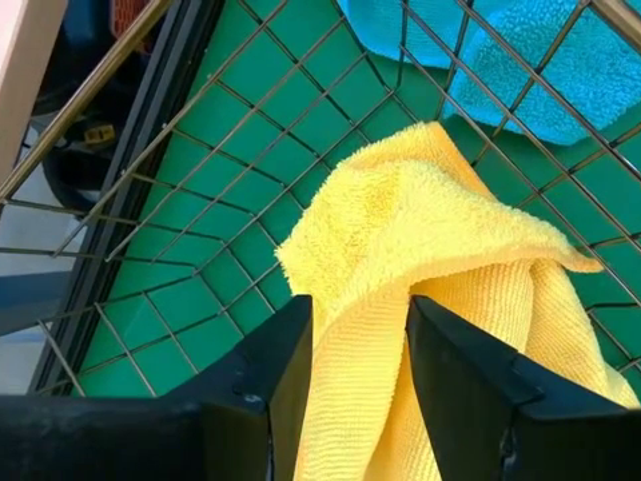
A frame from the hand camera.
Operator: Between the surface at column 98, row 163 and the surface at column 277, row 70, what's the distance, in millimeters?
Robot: 684
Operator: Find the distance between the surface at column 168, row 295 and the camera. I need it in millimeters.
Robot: 272
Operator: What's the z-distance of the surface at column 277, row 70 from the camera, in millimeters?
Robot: 245
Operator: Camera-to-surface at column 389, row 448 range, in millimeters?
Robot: 161
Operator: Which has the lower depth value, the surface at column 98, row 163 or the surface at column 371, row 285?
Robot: surface at column 371, row 285
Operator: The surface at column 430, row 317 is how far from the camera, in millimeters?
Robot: 92
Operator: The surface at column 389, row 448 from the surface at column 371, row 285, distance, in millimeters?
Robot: 67
